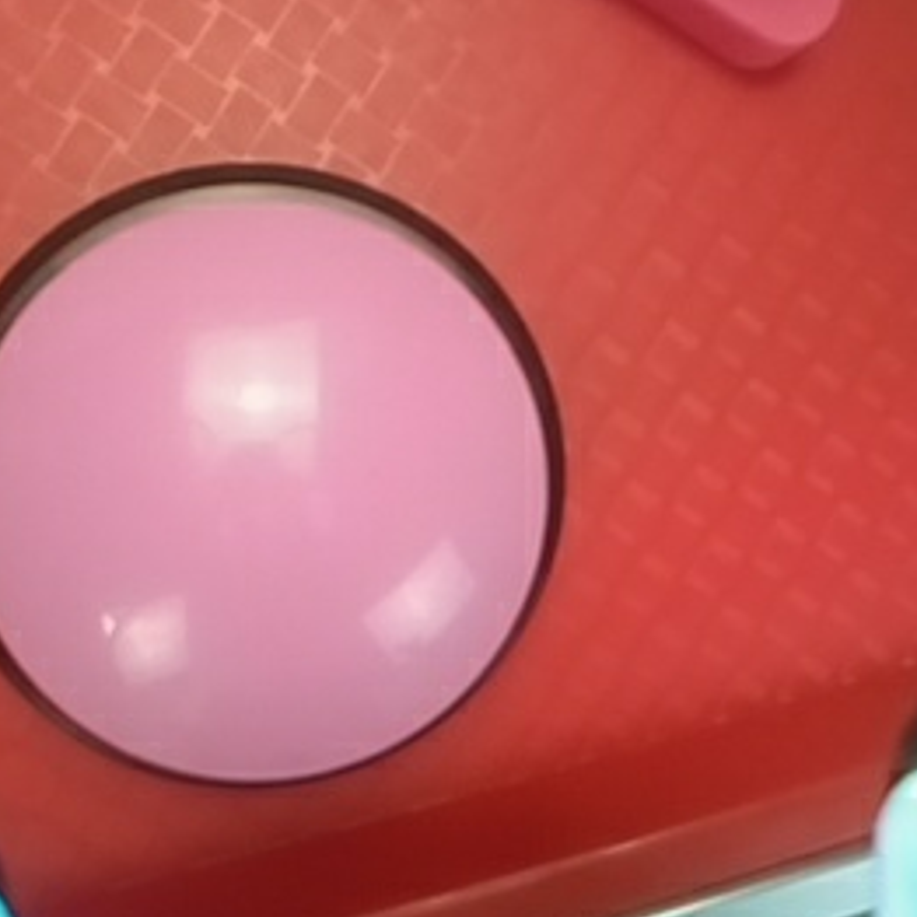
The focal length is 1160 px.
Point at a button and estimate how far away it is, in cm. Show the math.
Position in the image: (253, 481)
Opposite edges: (2, 290), (495, 659)
Span in the image = √((495 − 2)² + (659 − 290)²) = 616 px
Real span ≈ 7.5 cm
Distance from the camera = focal length × real span / span in the image = 1160 × 7.5 / 616 = 14.1 cm
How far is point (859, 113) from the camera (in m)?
0.183
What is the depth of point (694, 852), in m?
0.167
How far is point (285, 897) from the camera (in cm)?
16.2
